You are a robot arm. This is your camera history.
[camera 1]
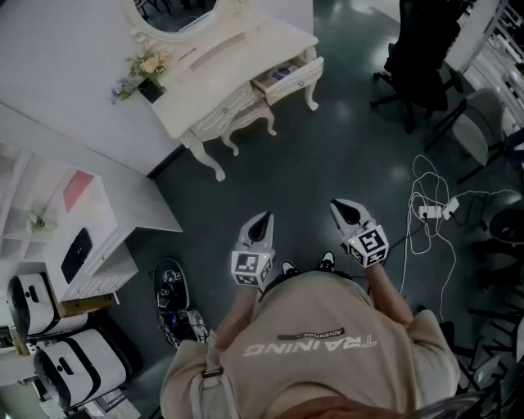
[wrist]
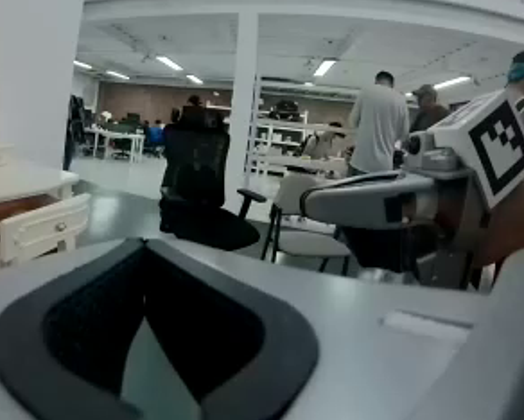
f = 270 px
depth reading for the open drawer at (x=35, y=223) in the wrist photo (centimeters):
62
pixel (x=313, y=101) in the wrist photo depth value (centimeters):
578
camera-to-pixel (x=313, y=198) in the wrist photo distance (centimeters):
25
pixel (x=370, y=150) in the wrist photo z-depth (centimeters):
277
